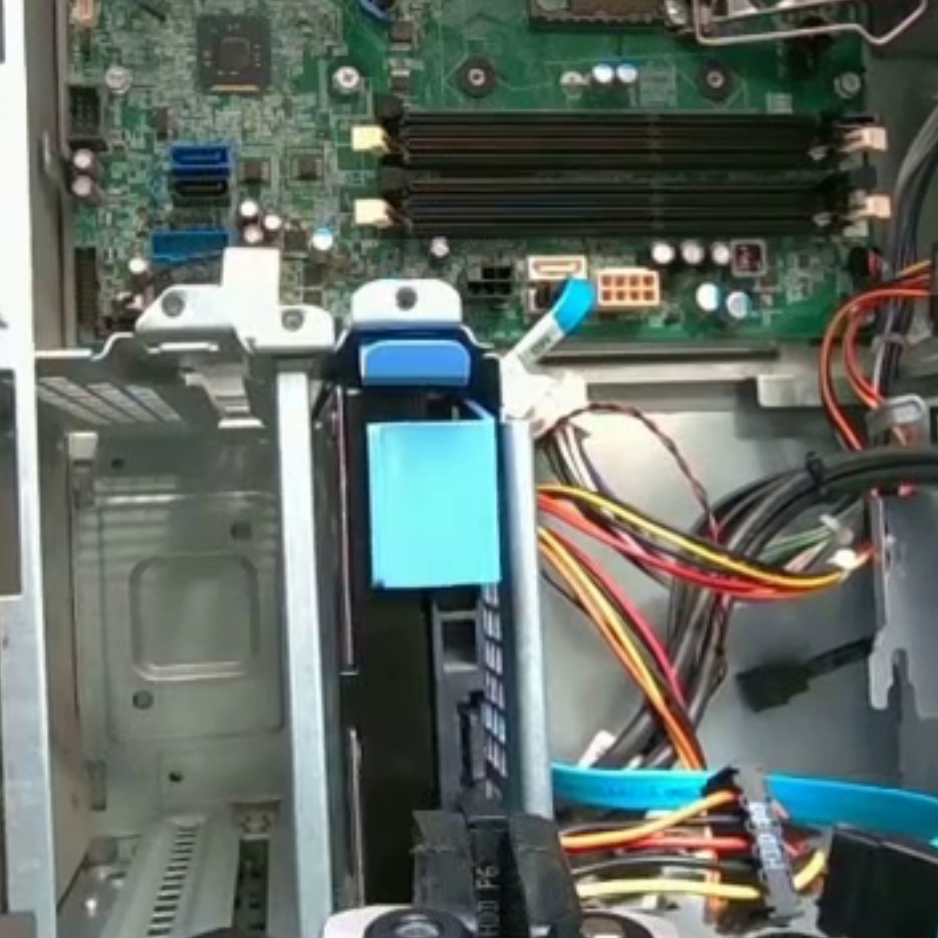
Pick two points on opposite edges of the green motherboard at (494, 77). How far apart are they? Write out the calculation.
Actual span ≈ 24.1 cm
Edges: (67, 77), (862, 77)
Apparent span = 862 - 67 = 795 px
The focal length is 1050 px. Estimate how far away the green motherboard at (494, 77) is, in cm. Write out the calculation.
Depth = focal length · actual span / apparent span = 1050 · 24.1 / 795 = 31.8 cm
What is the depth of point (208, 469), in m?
0.31
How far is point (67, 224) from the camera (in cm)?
29.6
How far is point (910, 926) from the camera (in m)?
0.13
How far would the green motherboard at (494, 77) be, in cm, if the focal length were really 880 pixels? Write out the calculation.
Depth = focal length · actual span / apparent span = 880 · 24.1 / 795 = 26.7 cm
